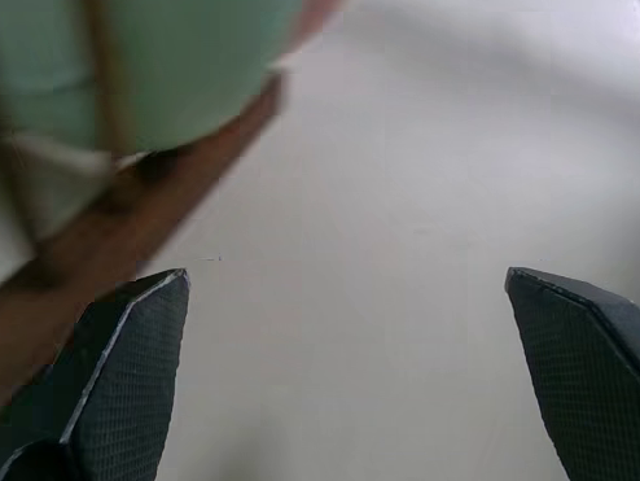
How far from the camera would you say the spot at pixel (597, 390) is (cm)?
7.2
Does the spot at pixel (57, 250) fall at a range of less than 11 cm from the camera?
No.
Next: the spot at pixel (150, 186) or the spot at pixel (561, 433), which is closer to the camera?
spot at pixel (561, 433)
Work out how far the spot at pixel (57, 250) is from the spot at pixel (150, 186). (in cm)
4.3
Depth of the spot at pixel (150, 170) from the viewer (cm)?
19.3
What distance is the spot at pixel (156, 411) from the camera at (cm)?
7.9
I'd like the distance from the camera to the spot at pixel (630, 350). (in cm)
6.7
